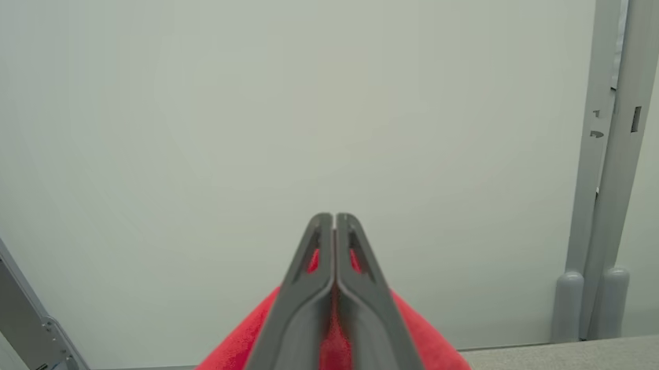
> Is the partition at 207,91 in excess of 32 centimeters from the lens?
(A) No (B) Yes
B
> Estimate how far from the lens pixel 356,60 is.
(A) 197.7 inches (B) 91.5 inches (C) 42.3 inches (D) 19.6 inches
D
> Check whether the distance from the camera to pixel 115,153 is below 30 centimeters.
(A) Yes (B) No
B
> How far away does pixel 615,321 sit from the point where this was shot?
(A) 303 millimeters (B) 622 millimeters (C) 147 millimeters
B
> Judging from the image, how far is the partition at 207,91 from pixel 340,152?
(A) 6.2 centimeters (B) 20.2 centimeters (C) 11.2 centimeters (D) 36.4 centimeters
B
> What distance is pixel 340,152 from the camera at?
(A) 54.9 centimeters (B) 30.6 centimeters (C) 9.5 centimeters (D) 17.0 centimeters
A
